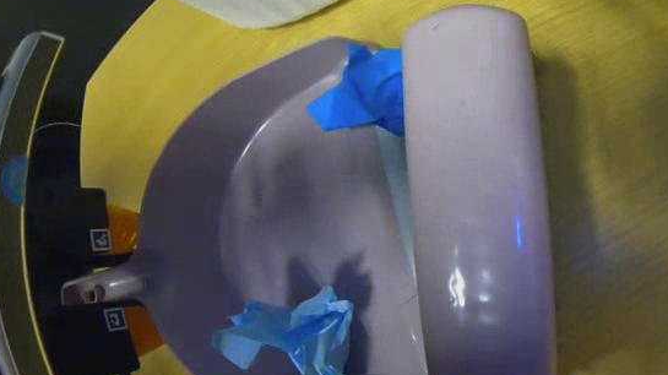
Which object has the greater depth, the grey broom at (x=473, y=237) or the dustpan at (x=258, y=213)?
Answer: That's the dustpan.
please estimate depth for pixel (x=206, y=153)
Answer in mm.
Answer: Pixel (x=206, y=153) sits about 276 mm away.
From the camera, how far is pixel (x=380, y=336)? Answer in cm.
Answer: Roughly 20.2 cm from the viewpoint.
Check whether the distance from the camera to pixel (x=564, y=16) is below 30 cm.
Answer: yes
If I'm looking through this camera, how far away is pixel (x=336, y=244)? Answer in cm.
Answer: Somewhere near 22.7 cm.
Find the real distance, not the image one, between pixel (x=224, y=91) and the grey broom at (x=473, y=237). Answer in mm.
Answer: About 214 mm apart.
